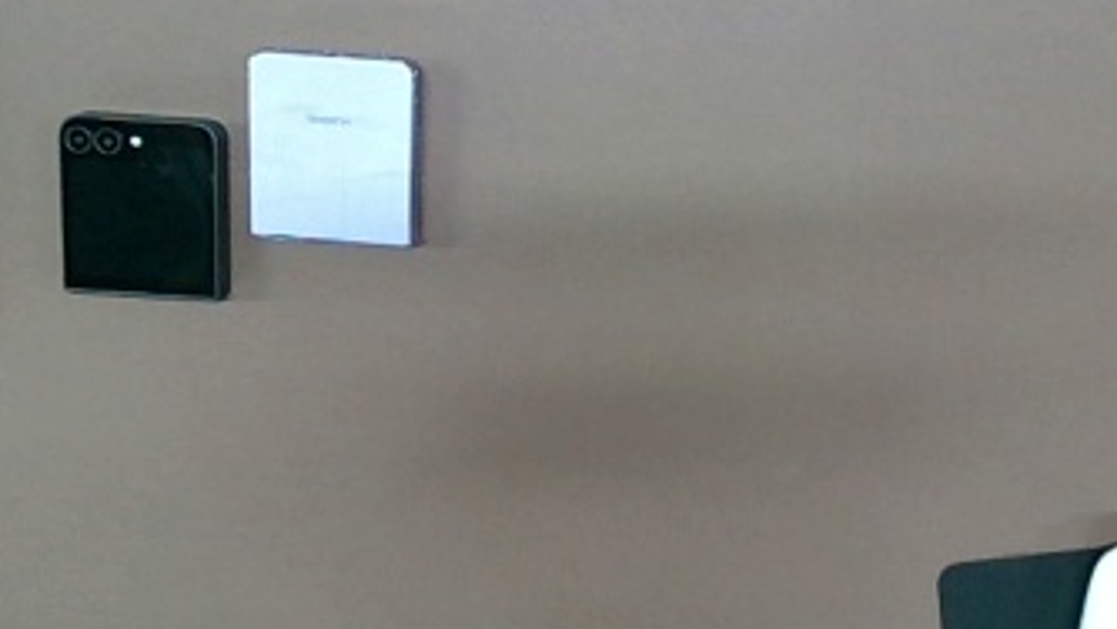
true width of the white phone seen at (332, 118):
7.7 cm.
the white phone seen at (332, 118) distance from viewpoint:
58.1 cm.
